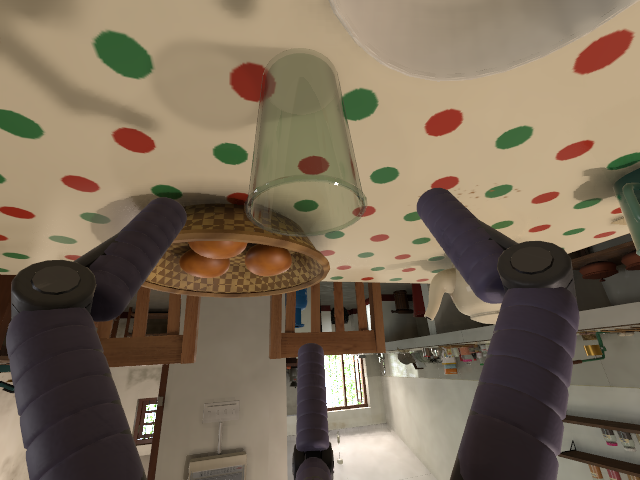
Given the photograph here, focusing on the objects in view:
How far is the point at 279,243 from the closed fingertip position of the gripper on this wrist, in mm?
196

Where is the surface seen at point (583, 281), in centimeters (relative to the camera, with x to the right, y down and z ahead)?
(206.5, 32.5, 231.8)

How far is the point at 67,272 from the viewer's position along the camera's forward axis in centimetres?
6.6

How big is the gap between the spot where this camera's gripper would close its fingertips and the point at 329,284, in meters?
3.799

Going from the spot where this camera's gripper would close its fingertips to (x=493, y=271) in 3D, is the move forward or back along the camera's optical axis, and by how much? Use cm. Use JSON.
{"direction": "back", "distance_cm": 5.8}

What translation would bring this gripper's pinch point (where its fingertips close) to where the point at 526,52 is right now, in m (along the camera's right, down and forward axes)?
(0.098, -0.095, 0.003)

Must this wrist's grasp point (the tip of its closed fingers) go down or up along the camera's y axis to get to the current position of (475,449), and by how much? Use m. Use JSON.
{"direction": "down", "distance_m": 0.024}

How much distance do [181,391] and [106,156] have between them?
2.030 meters

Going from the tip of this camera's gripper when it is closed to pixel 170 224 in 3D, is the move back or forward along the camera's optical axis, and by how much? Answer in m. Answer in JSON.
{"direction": "back", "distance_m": 0.031}

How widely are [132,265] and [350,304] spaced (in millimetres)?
5435

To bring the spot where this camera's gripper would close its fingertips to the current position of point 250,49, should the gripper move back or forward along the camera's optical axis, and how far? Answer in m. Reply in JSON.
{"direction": "forward", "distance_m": 0.051}

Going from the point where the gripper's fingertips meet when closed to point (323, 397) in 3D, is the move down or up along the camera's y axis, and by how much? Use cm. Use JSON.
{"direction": "down", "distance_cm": 6.1}

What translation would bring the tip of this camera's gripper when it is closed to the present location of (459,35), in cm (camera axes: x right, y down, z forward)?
(7.2, -10.7, 1.0)

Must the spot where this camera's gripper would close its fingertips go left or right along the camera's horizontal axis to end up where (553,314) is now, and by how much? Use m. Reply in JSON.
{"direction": "right", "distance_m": 0.052}

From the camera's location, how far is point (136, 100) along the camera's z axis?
20.9 cm

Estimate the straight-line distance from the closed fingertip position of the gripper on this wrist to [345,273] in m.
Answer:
0.531

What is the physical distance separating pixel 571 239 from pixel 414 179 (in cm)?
41.3

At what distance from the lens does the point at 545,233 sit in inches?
19.57

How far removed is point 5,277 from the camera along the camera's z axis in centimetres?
174.6

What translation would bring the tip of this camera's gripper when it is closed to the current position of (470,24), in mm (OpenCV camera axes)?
(77, -113, 10)
